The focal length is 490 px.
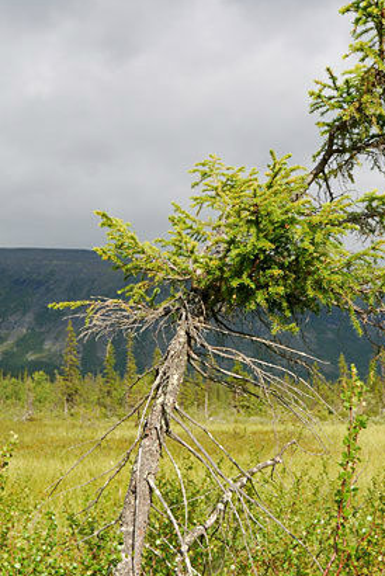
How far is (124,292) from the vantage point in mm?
5645

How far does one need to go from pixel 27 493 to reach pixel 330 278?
753cm

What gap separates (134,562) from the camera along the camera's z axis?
4208 mm

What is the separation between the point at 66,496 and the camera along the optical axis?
9.20 meters

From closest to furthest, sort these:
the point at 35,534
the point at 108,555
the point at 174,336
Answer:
the point at 35,534, the point at 108,555, the point at 174,336

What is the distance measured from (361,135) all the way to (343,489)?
14.4 feet

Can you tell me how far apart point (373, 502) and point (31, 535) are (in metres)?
4.51

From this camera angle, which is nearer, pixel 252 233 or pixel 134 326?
pixel 252 233

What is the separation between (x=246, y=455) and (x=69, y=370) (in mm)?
65744

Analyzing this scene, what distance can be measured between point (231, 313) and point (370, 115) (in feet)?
9.07

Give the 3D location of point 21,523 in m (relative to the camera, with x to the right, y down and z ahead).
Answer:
(-2.46, 3.43, 7.35)

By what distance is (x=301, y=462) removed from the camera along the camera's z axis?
13179 millimetres

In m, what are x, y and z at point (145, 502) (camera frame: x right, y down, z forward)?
(-0.40, 1.89, 4.36)

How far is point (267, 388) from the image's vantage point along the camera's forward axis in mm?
4999

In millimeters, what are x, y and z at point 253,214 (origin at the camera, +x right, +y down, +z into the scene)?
(564, -666, 4403)

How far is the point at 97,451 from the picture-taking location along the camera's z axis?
1714cm

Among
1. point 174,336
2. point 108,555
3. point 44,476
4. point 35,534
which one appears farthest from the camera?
point 44,476

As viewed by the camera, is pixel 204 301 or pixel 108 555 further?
pixel 204 301

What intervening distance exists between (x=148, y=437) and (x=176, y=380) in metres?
0.61

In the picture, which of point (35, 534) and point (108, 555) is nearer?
point (35, 534)

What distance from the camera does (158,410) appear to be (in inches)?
186

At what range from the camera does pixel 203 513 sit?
21.1 feet

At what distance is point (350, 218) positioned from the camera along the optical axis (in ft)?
18.9
